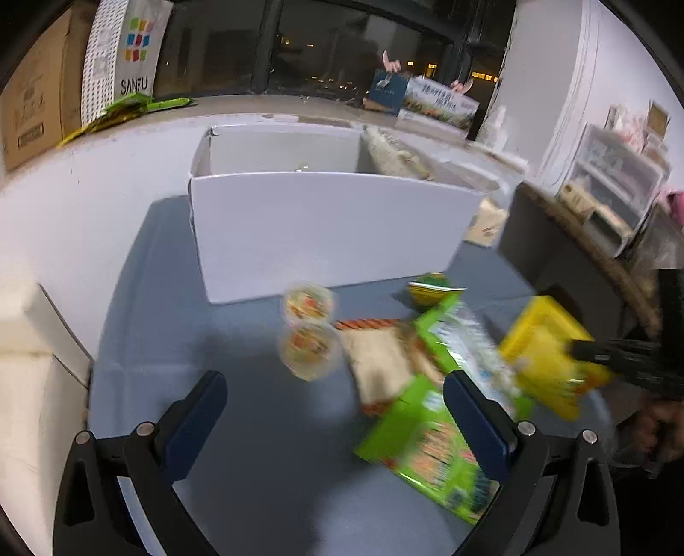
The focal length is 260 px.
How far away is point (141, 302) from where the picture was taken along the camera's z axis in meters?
0.204

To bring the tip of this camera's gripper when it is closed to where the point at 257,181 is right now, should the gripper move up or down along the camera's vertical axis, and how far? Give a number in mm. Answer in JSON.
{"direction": "up", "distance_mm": 110}

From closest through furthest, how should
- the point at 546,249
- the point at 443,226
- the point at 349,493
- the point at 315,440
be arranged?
the point at 349,493
the point at 315,440
the point at 443,226
the point at 546,249

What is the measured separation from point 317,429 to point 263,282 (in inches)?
5.14

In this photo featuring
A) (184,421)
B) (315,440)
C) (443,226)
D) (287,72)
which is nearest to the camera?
(184,421)

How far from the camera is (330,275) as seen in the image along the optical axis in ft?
0.823

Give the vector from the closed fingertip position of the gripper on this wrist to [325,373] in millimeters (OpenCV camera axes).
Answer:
(-9, 25, 68)

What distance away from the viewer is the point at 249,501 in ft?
0.394

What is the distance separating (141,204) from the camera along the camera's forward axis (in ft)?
1.078

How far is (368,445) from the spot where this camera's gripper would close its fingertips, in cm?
7.0

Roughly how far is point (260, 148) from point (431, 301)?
29.4 centimetres

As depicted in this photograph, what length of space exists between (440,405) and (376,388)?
1.95 inches

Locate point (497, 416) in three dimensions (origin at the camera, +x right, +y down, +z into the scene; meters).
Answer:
(0.055, 0.041, 0.071)

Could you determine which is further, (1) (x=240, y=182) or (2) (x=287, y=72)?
(2) (x=287, y=72)

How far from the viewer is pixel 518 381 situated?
218 millimetres

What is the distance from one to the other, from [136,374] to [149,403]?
2.9cm

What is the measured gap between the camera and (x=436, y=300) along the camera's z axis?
9.64 inches

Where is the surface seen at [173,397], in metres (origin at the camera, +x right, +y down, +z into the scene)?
(-0.120, 0.074, 0.156)

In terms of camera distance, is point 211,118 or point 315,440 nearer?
point 315,440

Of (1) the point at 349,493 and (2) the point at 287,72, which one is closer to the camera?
(1) the point at 349,493

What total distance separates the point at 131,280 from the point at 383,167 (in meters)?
0.338

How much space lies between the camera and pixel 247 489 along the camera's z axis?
0.414 feet

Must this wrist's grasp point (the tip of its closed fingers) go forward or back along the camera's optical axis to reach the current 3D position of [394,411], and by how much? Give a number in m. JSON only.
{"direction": "forward", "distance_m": 0.037}

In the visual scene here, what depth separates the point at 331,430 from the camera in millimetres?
167

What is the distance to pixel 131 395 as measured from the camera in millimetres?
145

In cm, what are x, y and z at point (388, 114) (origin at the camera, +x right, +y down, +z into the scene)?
(15.1, -53.1, 62.9)

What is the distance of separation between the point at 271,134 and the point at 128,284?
26.1 centimetres
